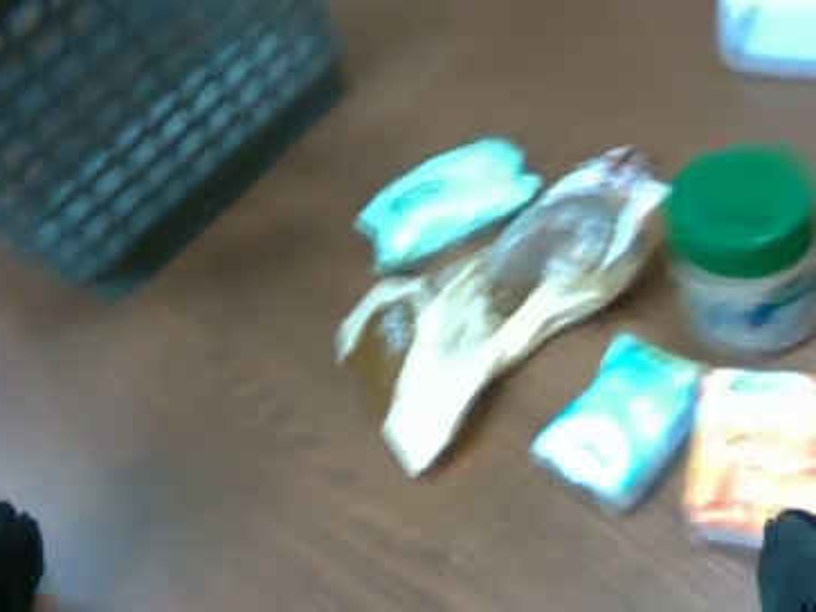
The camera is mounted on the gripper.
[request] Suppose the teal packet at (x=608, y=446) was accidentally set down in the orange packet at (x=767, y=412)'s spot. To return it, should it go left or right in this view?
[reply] Left
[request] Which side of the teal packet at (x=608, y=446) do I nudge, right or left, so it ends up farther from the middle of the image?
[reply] Left
